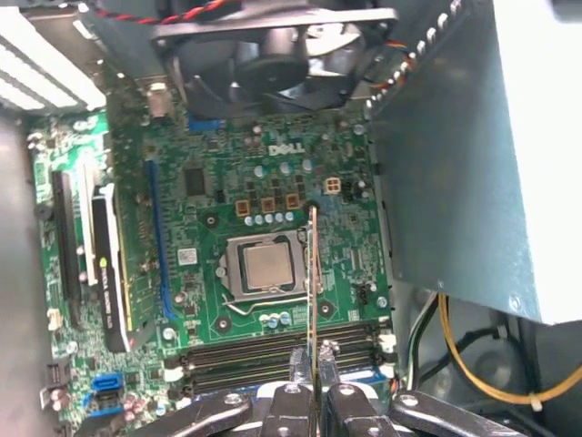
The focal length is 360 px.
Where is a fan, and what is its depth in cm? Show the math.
Location: (277, 56)
Opposite edges: (163, 64), (381, 49)
Apparent size = sqrt((381 - 163)**2 + (64 - 49)**2) = 219 px
Real size ~ 9.3 cm
Distance = focal length * real size / apparent size = 360 * 9.3 / 219 = 15.3 cm
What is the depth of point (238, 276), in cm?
26.0
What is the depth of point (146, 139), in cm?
26.3
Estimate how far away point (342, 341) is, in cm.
26.3
